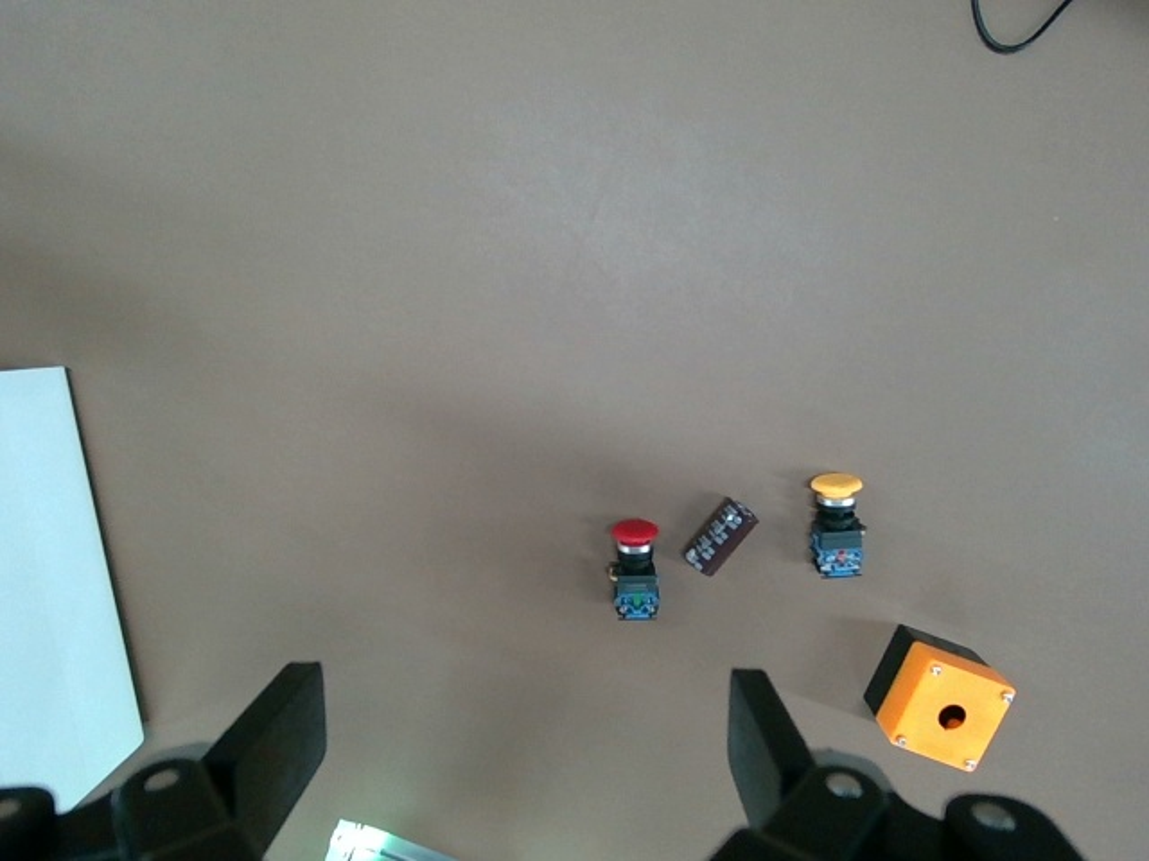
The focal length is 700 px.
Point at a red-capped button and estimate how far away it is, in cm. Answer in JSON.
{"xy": [632, 533], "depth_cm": 55.7}
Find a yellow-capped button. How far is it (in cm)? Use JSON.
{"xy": [835, 485], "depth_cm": 54.4}
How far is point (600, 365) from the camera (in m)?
0.563
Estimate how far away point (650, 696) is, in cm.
61.3
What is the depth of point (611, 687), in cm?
61.3
